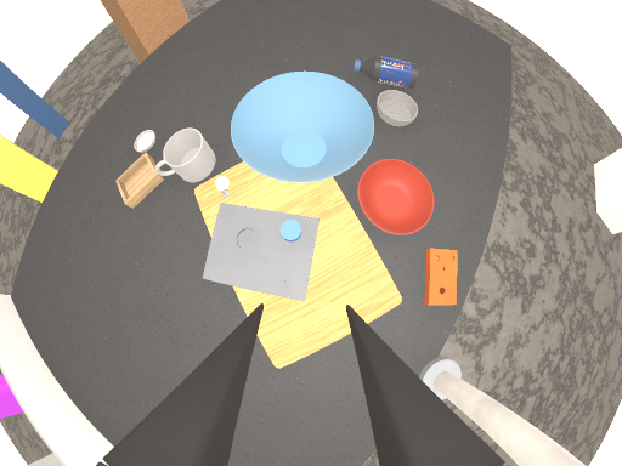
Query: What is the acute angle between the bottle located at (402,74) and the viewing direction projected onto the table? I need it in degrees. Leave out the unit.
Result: 82
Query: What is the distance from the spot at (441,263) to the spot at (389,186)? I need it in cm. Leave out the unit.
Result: 18
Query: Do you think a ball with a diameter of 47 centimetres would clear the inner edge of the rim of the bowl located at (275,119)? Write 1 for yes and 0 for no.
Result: 0
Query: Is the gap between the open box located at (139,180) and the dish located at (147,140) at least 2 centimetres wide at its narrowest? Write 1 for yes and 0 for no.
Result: 1
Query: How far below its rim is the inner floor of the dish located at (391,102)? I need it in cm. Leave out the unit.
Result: 3
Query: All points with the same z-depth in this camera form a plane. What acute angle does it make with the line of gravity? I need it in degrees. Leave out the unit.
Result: 77
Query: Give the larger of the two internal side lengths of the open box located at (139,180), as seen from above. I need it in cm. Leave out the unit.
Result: 9
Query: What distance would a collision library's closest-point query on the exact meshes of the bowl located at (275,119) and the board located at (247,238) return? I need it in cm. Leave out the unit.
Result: 7
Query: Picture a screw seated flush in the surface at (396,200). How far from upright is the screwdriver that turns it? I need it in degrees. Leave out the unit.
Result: 0
